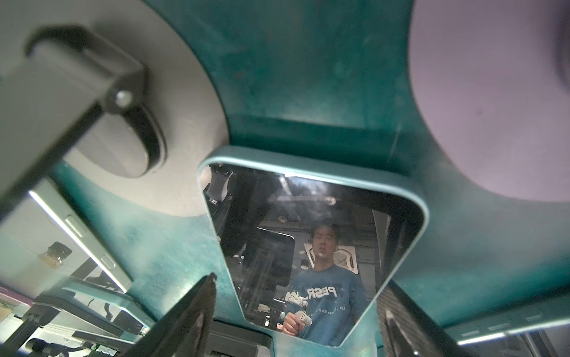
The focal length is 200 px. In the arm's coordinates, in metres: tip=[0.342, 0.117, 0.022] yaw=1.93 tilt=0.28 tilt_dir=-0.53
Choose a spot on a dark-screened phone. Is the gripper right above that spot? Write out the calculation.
Dark-screened phone: at (308, 241)
Where the gripper would land: (294, 281)
Gap right in the image ≈ 0.006 m
Gap up in the image ≈ 0.032 m
Image right, in the arm's axes = (cos(yaw), sin(yaw)) = (cos(1.93), sin(1.93)) = (-0.352, 0.936)
Image up, in the arm's axes = (-sin(yaw), cos(yaw)) = (-0.936, -0.352)
Move = gap right * image right + gap up * image up = 0.006 * (-0.352, 0.936) + 0.032 * (-0.936, -0.352) = (-0.032, -0.006) m
Target = tip + move = (0.342, 0.117) + (-0.032, -0.006) = (0.310, 0.111) m
Length of the move = sqrt((-0.032)^2 + (-0.006)^2) = 0.033 m
Lined up (within 0.02 m)? 0.033 >= 0.02, so no
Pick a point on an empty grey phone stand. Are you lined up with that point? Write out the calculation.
Empty grey phone stand: at (123, 123)
Where the gripper would land: (294, 281)
Gap right in the image ≈ -0.055 m
Gap up in the image ≈ 0.072 m
Image right, in the arm's axes = (cos(yaw), sin(yaw)) = (cos(1.93), sin(1.93)) = (-0.352, 0.936)
Image up, in the arm's axes = (-sin(yaw), cos(yaw)) = (-0.936, -0.352)
Move = gap right * image right + gap up * image up = -0.055 * (-0.352, 0.936) + 0.072 * (-0.936, -0.352) = (-0.048, -0.077) m
Target = tip + move = (0.342, 0.117) + (-0.048, -0.077) = (0.294, 0.040) m
Length of the move = sqrt((-0.048)^2 + (-0.077)^2) = 0.091 m
Lined up (within 0.02 m)? 0.091 >= 0.02, so no
